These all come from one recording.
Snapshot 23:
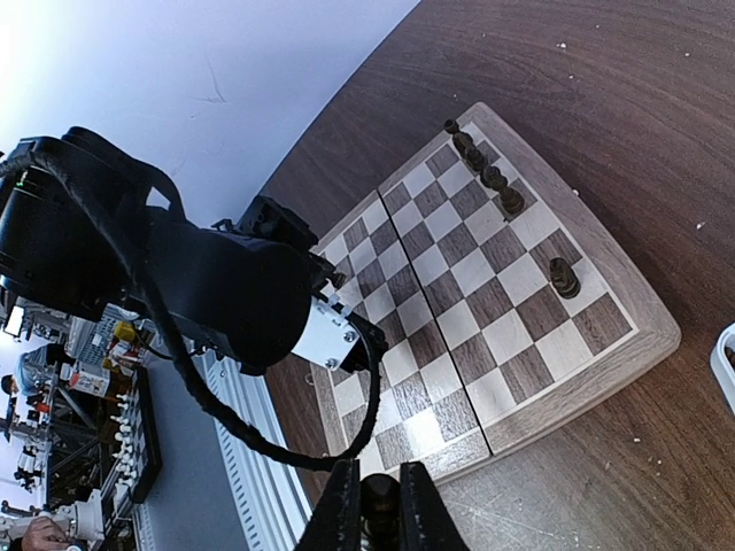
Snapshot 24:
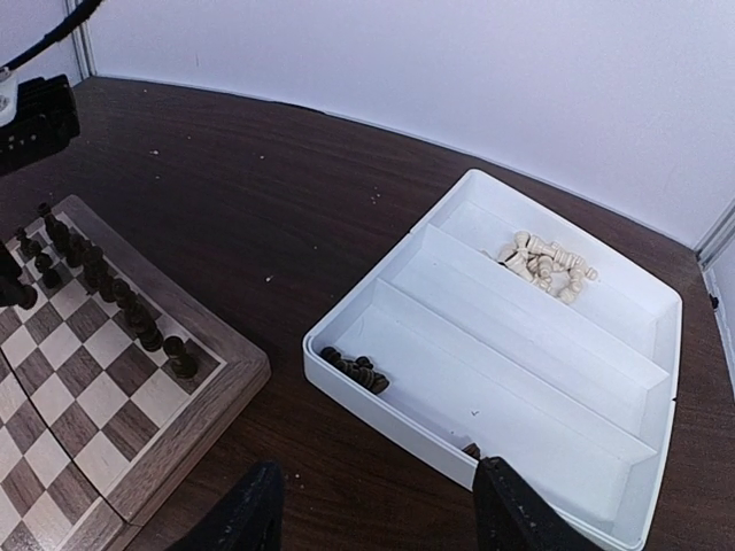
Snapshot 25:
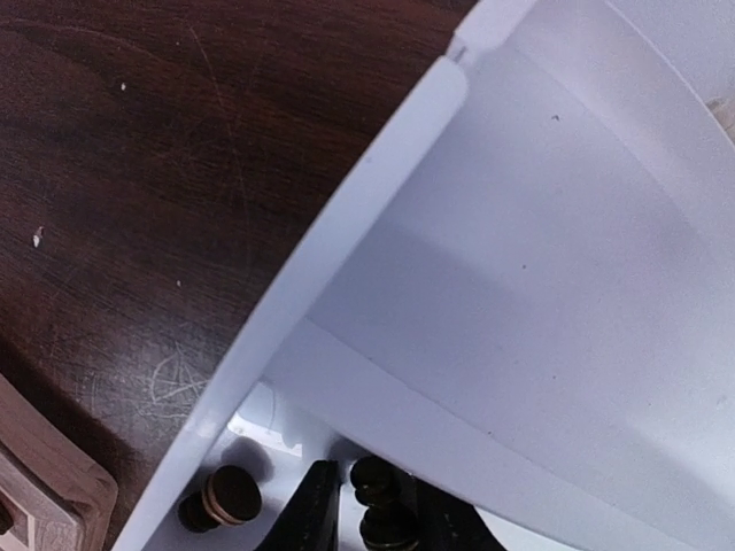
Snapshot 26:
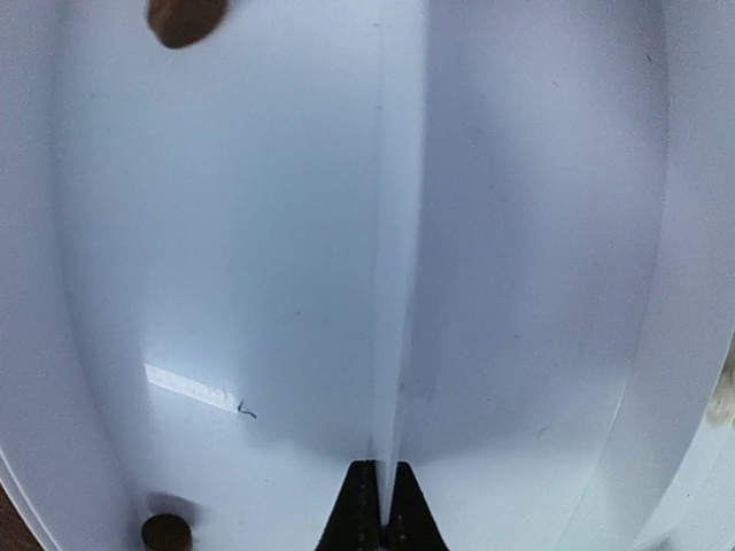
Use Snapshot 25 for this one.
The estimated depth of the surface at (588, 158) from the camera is 7.8 cm.
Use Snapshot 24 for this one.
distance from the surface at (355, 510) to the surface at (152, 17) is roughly 73.0 cm
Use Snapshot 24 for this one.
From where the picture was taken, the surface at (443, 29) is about 40.9 cm away.
